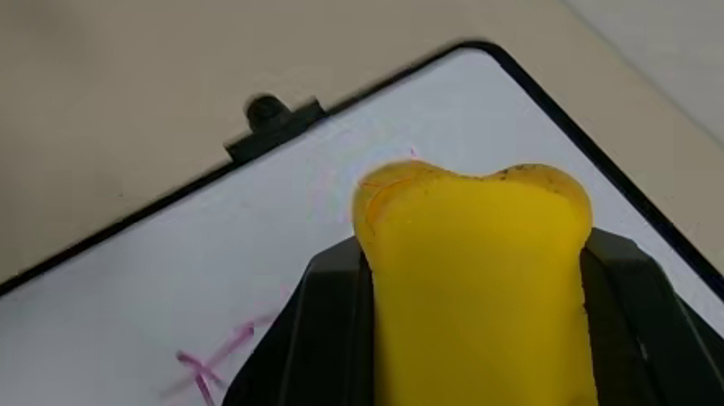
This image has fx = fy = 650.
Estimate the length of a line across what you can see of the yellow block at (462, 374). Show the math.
Real size ≈ 2.7 cm
Edges: (377, 380), (590, 366)
Size in pixels = √((590 - 377)² + (380 - 366)²) = 213 px
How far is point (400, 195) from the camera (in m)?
0.086
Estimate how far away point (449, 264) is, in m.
0.083
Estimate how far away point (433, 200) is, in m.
0.086
